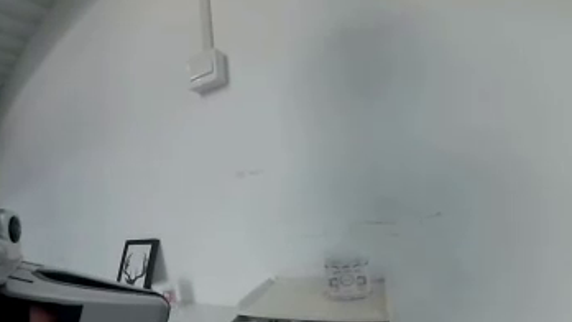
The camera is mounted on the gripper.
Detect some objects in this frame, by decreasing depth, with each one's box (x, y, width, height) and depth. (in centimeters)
1. black picture frame: [117, 238, 42, 51]; 61.3 cm
2. clear plastic container: [324, 253, 47, 48]; 36.6 cm

